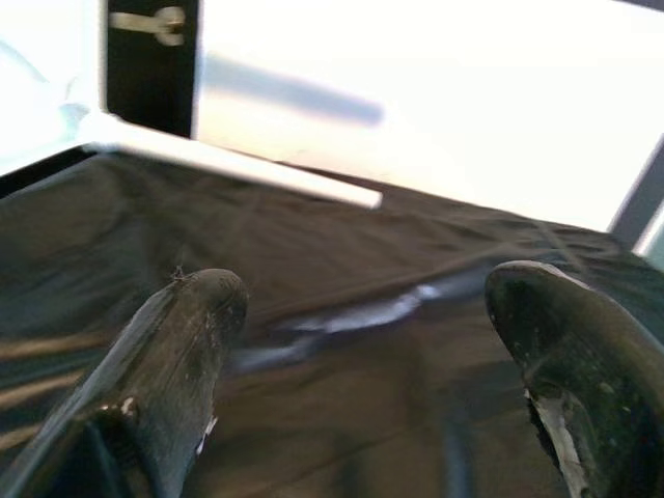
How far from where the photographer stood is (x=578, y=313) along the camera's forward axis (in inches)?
2.77

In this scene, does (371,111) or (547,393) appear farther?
(371,111)

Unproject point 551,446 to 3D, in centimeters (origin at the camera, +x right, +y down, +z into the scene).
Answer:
(4.1, 3.8, 7.8)

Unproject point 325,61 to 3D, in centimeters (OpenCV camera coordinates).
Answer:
(-1.1, -29.5, 67.7)

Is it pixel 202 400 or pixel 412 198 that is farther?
pixel 412 198

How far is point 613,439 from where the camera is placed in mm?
61

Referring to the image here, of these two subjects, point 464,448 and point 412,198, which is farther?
point 412,198

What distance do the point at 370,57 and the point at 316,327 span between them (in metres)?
0.51

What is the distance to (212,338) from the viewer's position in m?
0.08

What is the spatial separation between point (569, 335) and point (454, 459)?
7.56 inches

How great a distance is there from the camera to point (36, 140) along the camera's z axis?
0.43 meters

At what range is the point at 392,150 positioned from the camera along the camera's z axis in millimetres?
715

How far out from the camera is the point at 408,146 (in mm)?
712

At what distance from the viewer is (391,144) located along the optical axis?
713mm

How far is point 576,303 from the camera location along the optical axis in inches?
2.84

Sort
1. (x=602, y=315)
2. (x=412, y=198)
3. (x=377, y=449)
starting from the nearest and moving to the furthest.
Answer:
(x=602, y=315) → (x=377, y=449) → (x=412, y=198)

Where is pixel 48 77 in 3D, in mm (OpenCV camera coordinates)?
(-292, -172, 429)

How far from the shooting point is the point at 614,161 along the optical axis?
70.3 cm

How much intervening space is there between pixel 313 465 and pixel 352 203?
38.6 centimetres

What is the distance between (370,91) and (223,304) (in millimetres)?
664

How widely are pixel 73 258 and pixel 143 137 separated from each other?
234 millimetres

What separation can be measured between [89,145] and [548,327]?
0.55 m

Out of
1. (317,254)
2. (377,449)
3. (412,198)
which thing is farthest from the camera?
(412,198)
